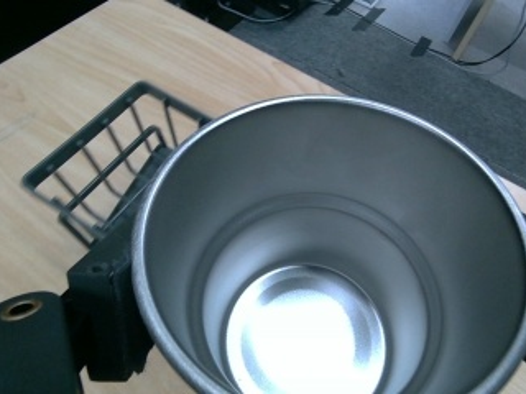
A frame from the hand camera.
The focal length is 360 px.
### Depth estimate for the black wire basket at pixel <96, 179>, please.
Roughly 22.9 cm from the viewpoint.

